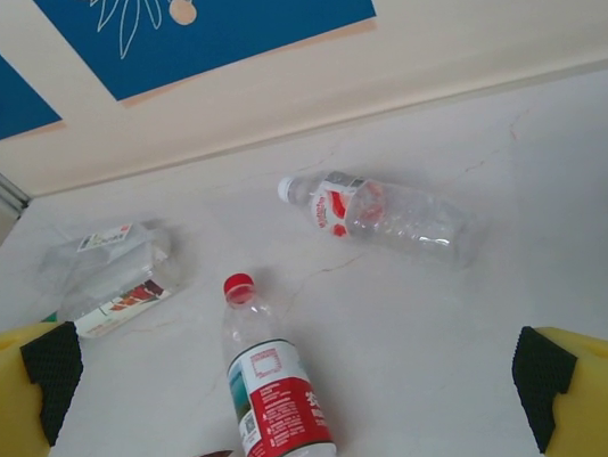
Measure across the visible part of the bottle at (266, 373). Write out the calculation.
Physical span ≈ 6.2 cm
Edge pixels: (230, 388), (300, 360)
Apparent span = √((300 − 230)² + (388 − 360)²) = 75 px
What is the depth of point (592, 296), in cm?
35.0
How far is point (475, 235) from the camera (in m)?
0.429
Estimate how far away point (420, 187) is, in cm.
49.7
